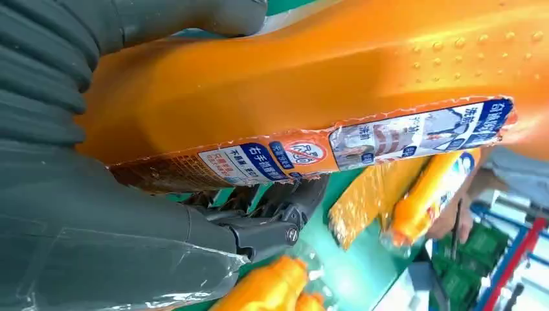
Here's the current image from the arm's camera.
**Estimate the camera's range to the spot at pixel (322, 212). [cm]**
40.7cm

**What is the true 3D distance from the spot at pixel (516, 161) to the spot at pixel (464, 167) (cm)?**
32.3cm

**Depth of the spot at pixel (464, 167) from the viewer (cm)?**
53.1cm

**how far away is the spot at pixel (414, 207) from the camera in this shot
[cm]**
50.7cm

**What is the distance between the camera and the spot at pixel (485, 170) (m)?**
0.794m

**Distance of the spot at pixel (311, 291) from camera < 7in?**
No

